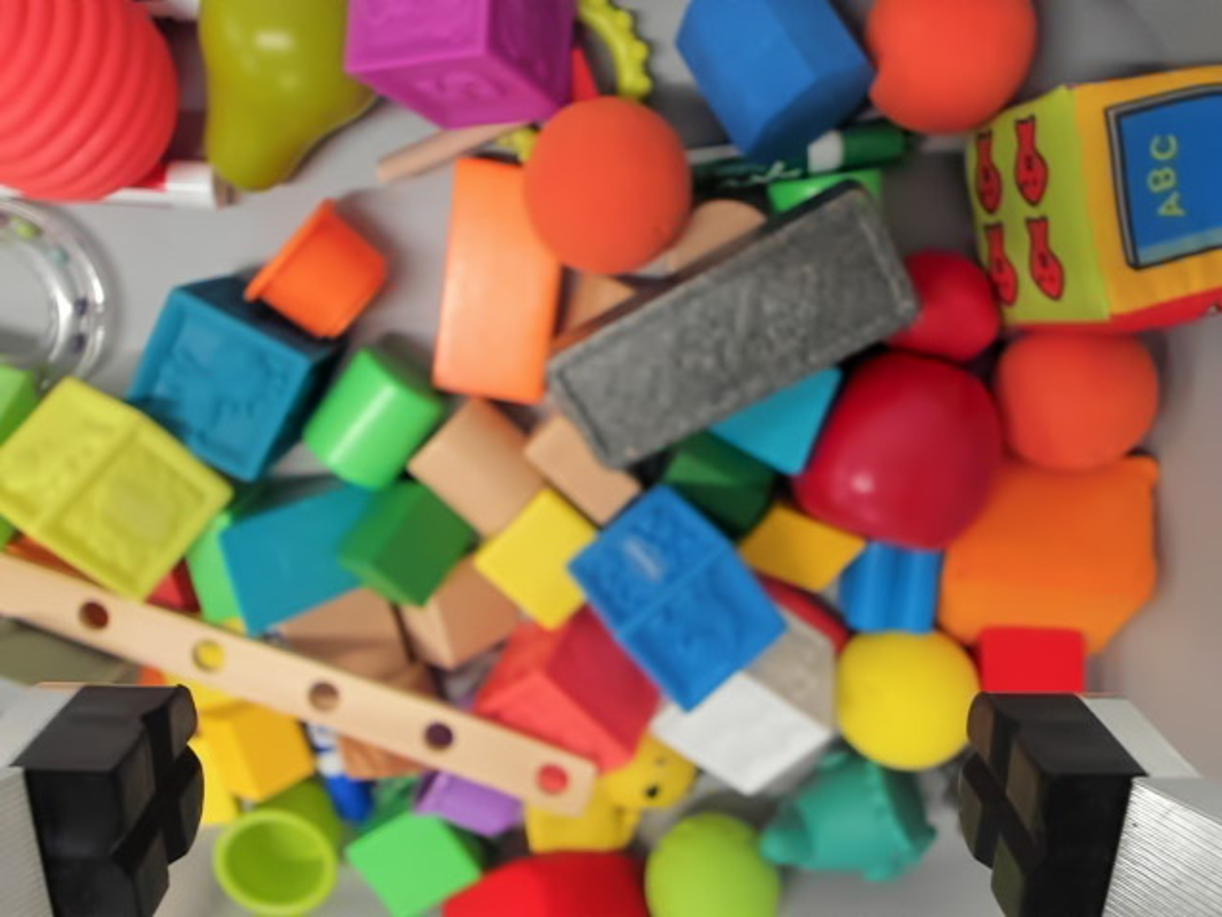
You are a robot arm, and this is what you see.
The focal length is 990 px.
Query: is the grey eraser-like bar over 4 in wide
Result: No
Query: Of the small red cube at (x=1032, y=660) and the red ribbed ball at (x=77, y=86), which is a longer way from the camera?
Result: The small red cube
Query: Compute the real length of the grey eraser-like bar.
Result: Around 4.9 in
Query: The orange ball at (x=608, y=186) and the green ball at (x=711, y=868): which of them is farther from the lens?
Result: The green ball
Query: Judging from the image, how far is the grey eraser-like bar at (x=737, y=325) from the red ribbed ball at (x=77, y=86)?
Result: Around 8.8 in
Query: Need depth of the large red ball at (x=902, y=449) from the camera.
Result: Around 13.9 in
